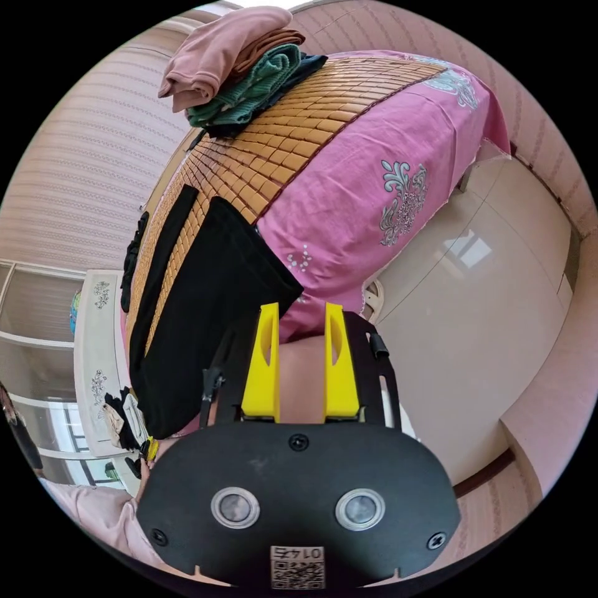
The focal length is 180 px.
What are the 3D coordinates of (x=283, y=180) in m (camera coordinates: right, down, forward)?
(-0.017, -0.146, 0.178)

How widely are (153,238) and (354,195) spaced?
31.67 inches

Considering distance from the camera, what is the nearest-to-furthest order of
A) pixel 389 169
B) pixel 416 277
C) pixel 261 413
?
pixel 261 413 < pixel 389 169 < pixel 416 277

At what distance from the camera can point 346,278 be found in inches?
8.12

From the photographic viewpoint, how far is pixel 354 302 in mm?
248

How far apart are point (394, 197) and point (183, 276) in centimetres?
35.2

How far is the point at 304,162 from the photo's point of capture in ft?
0.54

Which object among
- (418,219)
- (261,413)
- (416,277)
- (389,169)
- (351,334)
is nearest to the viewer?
(261,413)

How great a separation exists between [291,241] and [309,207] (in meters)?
0.04

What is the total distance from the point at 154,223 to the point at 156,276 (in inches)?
20.92

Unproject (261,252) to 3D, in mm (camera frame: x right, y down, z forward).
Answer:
(-39, -56, 183)

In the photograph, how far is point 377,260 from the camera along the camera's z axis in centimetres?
21.8

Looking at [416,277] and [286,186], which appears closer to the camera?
[286,186]

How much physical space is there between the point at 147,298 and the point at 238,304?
41.2 cm

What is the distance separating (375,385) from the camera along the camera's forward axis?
0.07m

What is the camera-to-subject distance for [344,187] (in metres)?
0.15

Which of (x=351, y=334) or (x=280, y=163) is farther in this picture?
(x=280, y=163)

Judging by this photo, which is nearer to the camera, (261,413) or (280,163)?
(261,413)

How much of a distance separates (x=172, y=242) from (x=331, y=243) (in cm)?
39.9

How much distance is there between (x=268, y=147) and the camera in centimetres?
20.5

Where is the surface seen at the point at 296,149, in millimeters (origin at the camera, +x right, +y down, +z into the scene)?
(-1, -197, 172)

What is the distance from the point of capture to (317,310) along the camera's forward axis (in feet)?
0.66

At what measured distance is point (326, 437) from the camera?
0.04 metres
